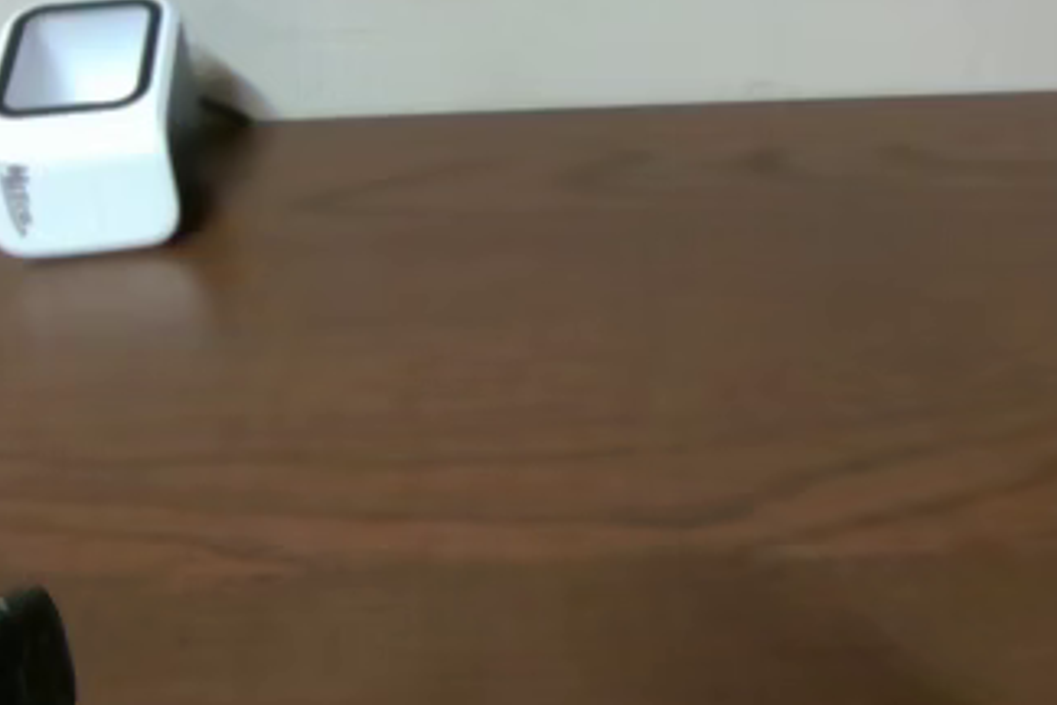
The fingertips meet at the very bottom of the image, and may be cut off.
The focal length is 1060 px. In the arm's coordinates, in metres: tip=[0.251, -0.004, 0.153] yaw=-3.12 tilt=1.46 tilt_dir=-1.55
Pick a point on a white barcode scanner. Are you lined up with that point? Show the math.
White barcode scanner: at (86, 115)
Where the gripper would land if lowered straight down: below the image
Offset right in the image ≈ -0.230 m
Offset up in the image ≈ 0.378 m
Image right, in the arm's axes = (cos(yaw), sin(yaw)) = (cos(-3.12), sin(-3.12)) = (-1.000, -0.022)
Image up, in the arm's axes = (-sin(yaw), cos(yaw)) = (0.022, -1.000)
Move = offset right × image right + offset up × image up = -0.230 × (-1.000, -0.022) + 0.378 × (0.022, -1.000) = (0.238, -0.373) m
New position = tip + move = (0.251, -0.004) + (0.238, -0.373) = (0.489, -0.377) m
Distance to move = √(0.238² + (-0.373)²) = 0.442 m
Lined up (within 0.02 m)? 0.442 ≥ 0.02, so no
